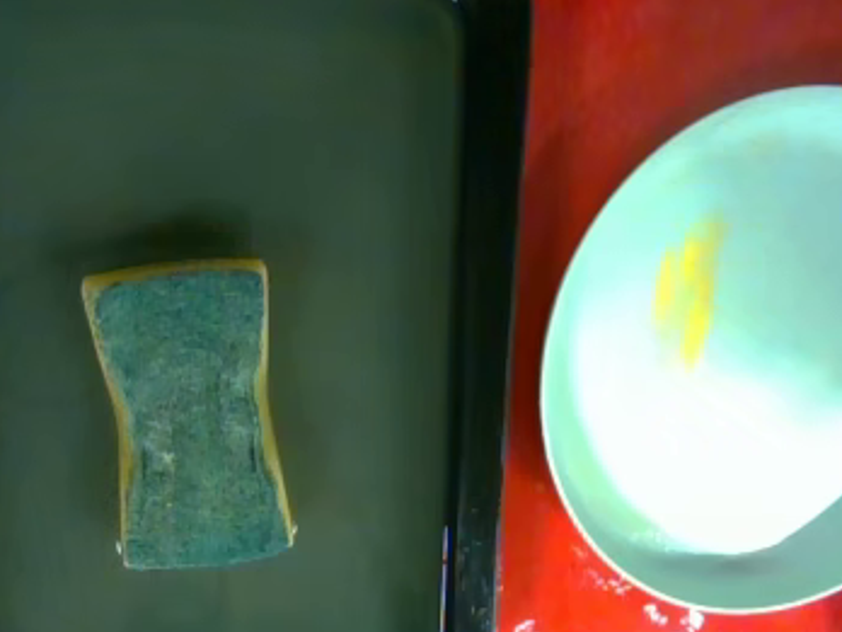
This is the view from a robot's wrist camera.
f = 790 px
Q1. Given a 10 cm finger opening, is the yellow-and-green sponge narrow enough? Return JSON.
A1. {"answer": true}

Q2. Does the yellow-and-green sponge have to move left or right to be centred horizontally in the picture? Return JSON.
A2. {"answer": "right"}

